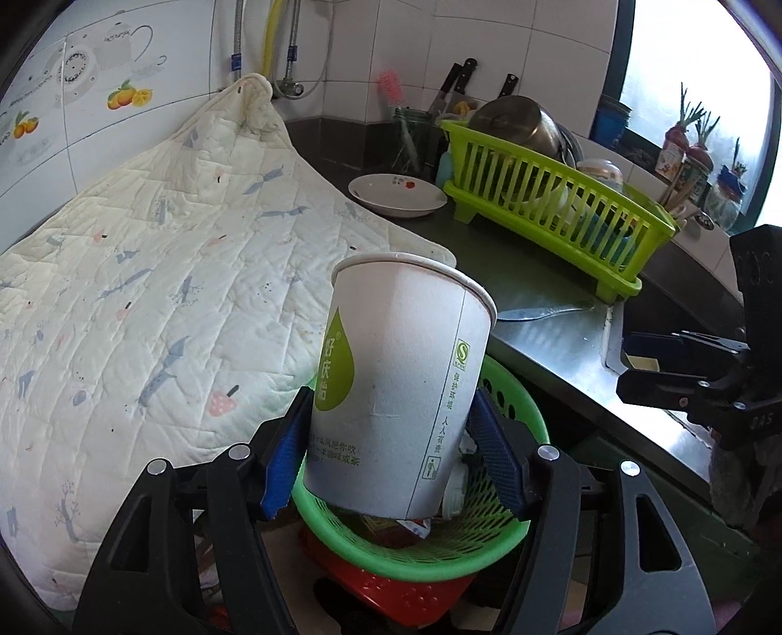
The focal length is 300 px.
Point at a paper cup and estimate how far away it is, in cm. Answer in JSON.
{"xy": [401, 391], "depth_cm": 8.7}
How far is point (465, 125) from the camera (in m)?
0.466
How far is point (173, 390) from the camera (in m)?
0.218
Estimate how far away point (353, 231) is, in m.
0.432
